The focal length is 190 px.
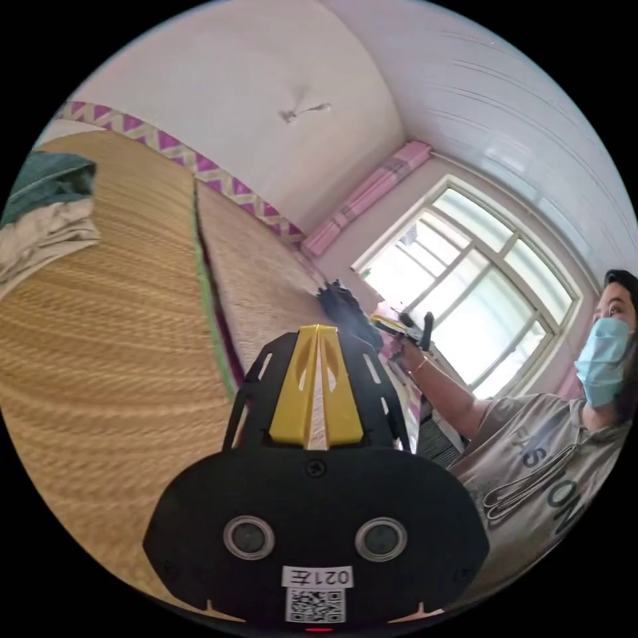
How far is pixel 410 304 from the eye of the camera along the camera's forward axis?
6.556ft

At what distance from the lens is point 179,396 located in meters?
0.163

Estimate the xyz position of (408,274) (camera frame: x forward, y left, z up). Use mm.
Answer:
(2077, -1065, 615)

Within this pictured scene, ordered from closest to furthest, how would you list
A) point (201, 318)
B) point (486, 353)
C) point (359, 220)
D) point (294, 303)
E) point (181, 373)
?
1. point (181, 373)
2. point (201, 318)
3. point (294, 303)
4. point (486, 353)
5. point (359, 220)

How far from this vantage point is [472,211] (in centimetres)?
167.4

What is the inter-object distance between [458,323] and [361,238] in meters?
1.527

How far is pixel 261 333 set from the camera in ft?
1.239

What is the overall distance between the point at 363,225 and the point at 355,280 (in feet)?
2.475

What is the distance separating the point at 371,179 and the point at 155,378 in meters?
2.812

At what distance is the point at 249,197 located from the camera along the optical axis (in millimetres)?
1672

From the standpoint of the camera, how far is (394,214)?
2001 millimetres

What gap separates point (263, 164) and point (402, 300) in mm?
2169

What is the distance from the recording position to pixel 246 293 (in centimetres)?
46.4

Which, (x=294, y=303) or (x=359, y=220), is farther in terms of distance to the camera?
(x=359, y=220)

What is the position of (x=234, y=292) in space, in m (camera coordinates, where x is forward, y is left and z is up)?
(0.415, 0.202, 0.077)

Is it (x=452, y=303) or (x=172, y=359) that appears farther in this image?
(x=452, y=303)

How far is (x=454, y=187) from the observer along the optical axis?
1754mm
